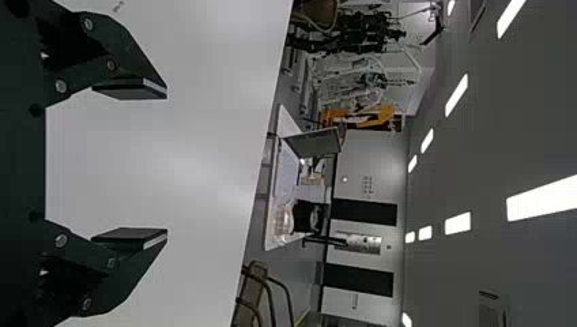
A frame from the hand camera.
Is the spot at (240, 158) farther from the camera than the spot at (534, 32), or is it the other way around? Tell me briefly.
The spot at (534, 32), by depth.
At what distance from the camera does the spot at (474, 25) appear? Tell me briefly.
449.5 centimetres or so.
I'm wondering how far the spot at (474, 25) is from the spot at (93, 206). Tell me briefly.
Best guess: 559.9 centimetres.
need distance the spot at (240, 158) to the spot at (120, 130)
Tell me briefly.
Roughly 30.5 centimetres in a straight line.
